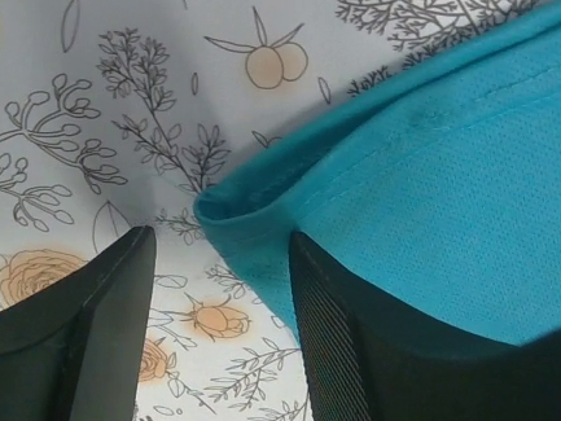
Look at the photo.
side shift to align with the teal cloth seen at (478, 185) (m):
0.071 to the right
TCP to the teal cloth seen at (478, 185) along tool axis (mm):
5
